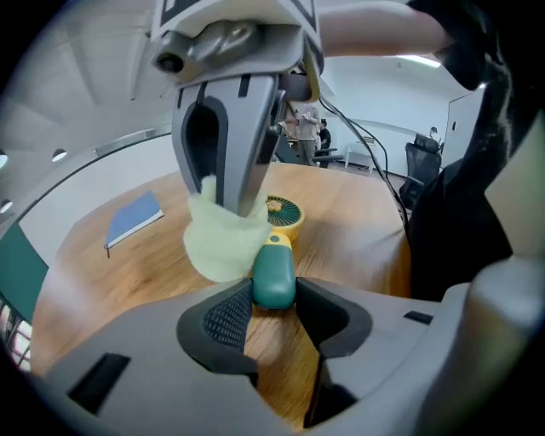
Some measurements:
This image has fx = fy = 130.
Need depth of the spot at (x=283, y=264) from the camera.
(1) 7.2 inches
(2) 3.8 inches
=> (2)
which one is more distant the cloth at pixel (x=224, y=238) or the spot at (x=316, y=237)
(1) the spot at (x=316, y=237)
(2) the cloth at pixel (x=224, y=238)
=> (1)
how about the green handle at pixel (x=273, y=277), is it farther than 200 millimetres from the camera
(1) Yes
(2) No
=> (2)
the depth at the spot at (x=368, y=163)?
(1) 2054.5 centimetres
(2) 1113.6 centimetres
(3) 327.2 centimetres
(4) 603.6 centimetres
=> (3)
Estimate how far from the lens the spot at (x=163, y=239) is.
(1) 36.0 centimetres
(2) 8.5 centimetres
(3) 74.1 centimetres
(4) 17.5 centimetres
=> (4)
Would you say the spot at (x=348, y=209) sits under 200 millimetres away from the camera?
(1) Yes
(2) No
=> (2)
